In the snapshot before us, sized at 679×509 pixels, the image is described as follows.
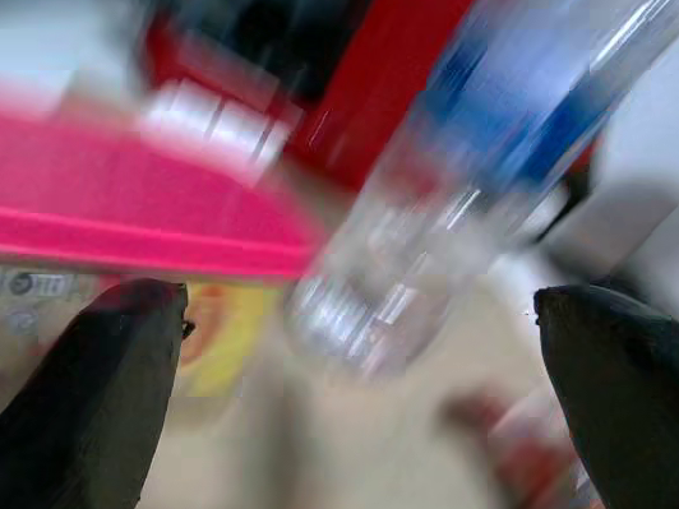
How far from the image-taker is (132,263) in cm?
11.8

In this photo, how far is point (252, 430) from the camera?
7.18 inches

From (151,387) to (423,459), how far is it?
167 millimetres

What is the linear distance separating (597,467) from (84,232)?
0.359 ft

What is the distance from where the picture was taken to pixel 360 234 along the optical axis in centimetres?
20.9

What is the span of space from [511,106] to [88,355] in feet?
0.486

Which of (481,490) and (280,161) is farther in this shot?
(280,161)

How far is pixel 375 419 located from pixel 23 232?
16.1 centimetres

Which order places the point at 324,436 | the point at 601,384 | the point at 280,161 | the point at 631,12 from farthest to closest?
the point at 280,161
the point at 324,436
the point at 631,12
the point at 601,384

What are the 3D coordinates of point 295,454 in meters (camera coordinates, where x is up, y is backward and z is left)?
(-0.072, -0.186, 0.016)

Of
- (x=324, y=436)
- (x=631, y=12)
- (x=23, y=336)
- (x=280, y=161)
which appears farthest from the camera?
(x=280, y=161)

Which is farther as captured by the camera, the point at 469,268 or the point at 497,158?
the point at 469,268

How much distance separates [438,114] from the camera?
180 mm

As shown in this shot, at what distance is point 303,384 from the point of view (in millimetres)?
214

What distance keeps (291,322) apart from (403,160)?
0.089 m

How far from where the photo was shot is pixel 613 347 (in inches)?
3.07

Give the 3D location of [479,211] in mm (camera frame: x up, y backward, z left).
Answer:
(16, -187, -50)

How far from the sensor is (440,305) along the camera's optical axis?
21.2cm

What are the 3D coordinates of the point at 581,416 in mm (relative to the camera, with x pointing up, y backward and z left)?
(-27, -88, -41)

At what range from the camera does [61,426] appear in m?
0.056

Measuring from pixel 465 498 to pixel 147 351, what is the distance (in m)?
0.177

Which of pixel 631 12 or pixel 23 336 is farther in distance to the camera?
pixel 631 12

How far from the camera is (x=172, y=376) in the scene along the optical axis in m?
0.096
